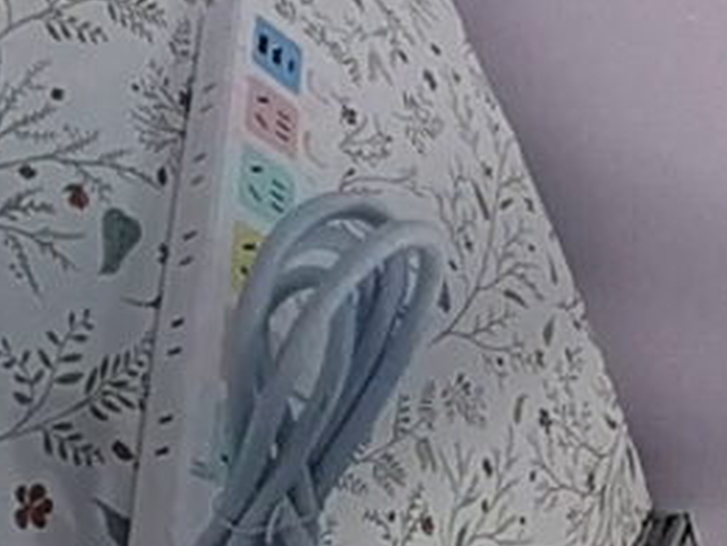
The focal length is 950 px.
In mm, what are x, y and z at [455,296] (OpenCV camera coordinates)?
(57, 14, 594)

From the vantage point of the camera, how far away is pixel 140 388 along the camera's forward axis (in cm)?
36.8

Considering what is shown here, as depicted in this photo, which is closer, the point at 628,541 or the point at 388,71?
the point at 388,71

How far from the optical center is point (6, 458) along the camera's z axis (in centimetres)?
30.8

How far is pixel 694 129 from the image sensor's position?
75.4cm

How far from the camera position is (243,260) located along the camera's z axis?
0.398m

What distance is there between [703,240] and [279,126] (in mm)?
460

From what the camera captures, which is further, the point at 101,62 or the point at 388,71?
the point at 388,71

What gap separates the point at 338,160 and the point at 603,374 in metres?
0.340

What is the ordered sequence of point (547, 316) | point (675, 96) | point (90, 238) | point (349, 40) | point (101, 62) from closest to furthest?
point (90, 238)
point (101, 62)
point (349, 40)
point (547, 316)
point (675, 96)

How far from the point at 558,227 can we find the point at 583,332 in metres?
0.119

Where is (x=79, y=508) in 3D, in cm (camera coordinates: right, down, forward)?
(-10.2, 8.5, 32.6)

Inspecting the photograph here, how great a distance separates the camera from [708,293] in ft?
2.561

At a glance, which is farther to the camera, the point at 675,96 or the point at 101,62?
the point at 675,96

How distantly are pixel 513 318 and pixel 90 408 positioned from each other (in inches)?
14.73

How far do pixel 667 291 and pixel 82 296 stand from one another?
0.576m

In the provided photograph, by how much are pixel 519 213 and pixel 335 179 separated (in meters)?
0.231

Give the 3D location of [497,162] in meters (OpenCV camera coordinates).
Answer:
(0.102, -0.084, 0.720)

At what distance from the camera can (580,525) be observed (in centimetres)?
64.9

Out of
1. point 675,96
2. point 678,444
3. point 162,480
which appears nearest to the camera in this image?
point 162,480

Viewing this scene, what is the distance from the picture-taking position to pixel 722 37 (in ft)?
2.368

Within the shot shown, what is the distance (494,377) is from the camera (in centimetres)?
60.9

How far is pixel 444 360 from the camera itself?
558 millimetres
